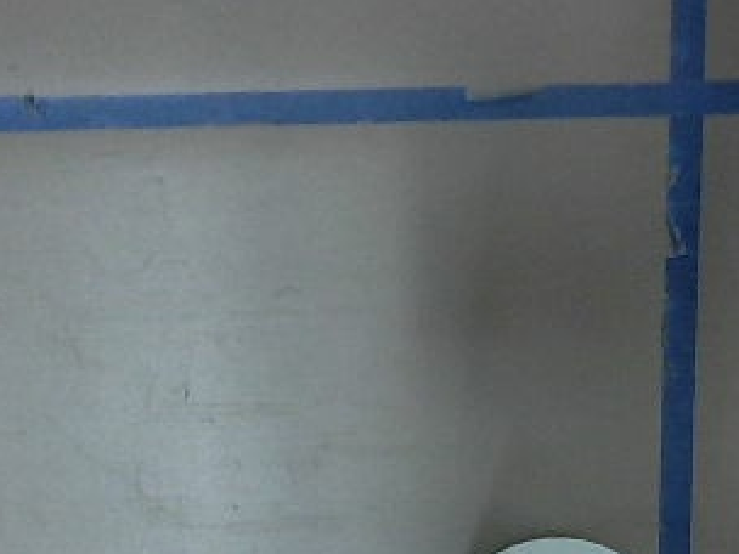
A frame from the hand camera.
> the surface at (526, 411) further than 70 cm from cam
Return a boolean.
false
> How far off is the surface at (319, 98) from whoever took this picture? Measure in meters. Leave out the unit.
0.334
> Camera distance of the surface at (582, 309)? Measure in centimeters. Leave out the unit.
33.8
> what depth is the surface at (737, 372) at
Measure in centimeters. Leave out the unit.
33.8
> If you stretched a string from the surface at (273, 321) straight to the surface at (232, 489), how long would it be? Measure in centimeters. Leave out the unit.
5.5
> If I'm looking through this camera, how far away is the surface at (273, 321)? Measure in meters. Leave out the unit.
0.342
